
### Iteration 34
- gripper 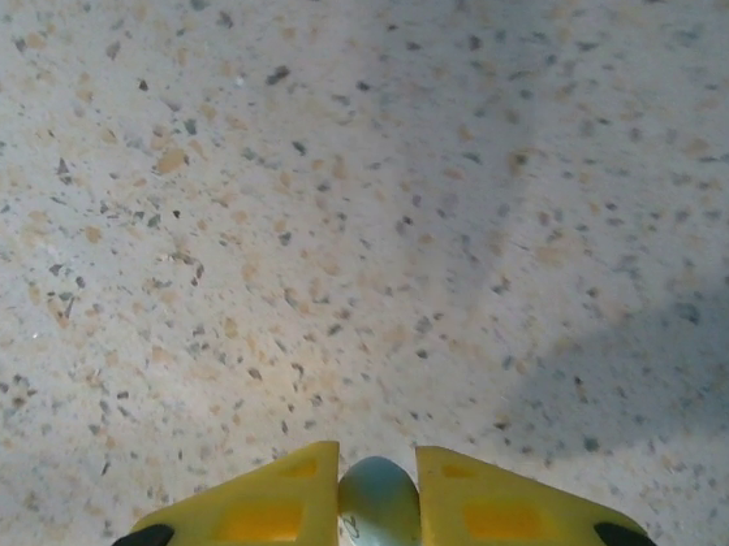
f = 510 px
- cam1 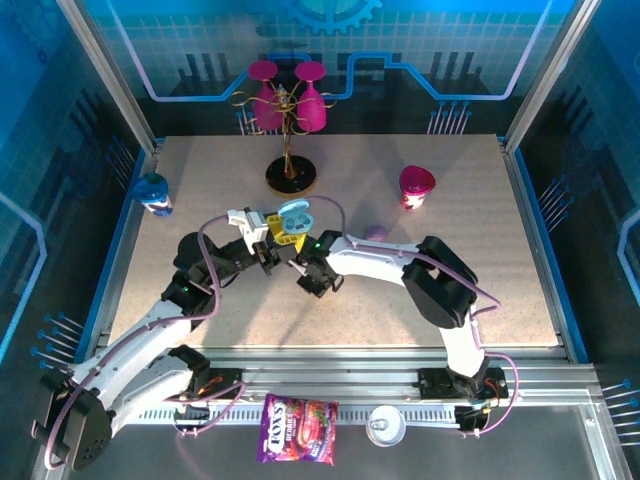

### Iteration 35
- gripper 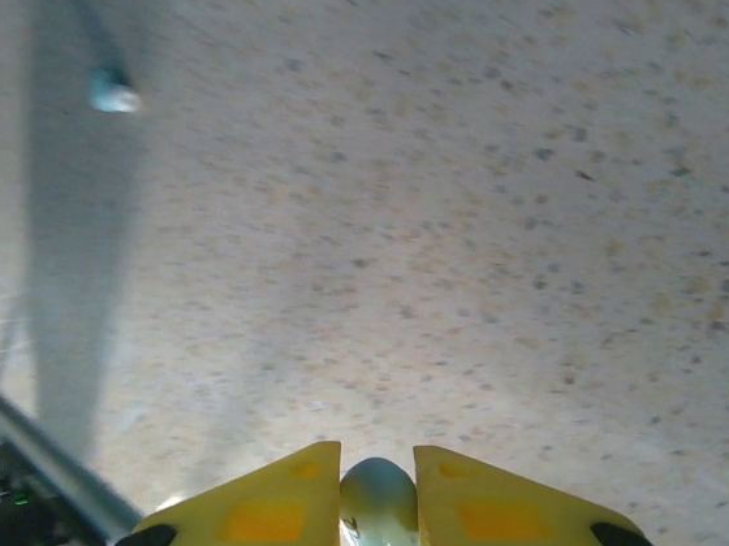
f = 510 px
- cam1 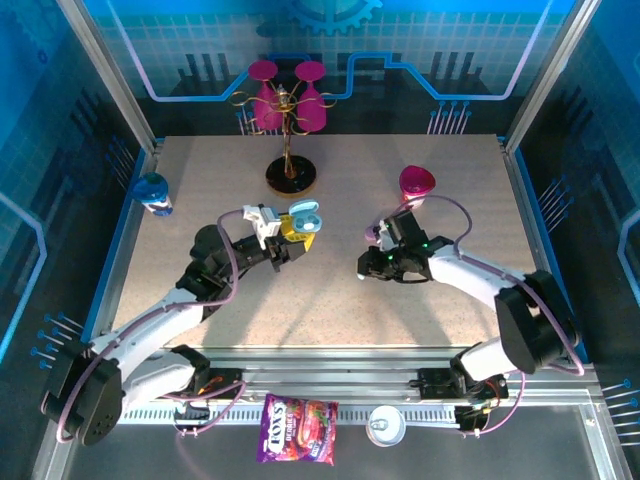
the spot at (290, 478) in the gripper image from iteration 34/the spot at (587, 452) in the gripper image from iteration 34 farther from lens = spot at (587, 452) in the gripper image from iteration 34
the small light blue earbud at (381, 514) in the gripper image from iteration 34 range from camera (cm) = 8.7
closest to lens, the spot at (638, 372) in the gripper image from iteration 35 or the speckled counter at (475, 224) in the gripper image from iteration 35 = spot at (638, 372) in the gripper image from iteration 35
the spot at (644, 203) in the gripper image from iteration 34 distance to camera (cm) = 10.3
